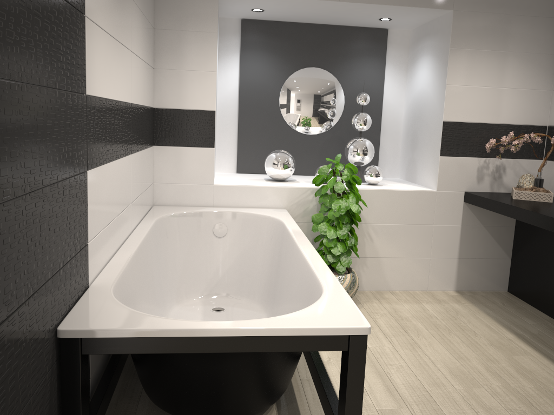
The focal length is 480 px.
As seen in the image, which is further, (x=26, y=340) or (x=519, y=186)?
(x=519, y=186)

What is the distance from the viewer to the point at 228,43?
433 cm

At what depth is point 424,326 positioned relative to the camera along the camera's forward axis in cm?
327

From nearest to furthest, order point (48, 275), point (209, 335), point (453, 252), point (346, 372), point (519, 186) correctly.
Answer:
point (48, 275), point (209, 335), point (346, 372), point (519, 186), point (453, 252)

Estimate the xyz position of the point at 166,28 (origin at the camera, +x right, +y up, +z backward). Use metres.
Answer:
(-0.80, 1.18, -3.45)

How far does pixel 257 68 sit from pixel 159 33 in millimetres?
1131

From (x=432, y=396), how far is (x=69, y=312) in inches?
70.8

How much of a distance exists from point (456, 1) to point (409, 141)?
49.9 inches

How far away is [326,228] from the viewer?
347cm

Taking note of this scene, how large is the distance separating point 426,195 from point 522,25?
151cm

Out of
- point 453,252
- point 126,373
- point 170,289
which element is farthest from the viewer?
point 453,252

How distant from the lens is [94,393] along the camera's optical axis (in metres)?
1.90

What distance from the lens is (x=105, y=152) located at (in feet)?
6.83

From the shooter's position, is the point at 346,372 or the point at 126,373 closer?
the point at 346,372

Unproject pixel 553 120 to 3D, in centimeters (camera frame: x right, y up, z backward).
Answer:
(221, 57, -383)

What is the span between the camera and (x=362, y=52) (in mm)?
4451

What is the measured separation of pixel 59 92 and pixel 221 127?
9.77ft

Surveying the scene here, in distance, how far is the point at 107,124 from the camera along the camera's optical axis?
2097 mm

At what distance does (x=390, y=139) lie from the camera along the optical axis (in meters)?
4.63

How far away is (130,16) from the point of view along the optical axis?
256cm

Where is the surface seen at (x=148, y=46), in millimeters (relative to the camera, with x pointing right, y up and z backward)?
(-857, 968, -3198)

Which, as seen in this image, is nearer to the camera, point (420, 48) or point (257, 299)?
point (257, 299)

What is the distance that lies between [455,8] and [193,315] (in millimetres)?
2985
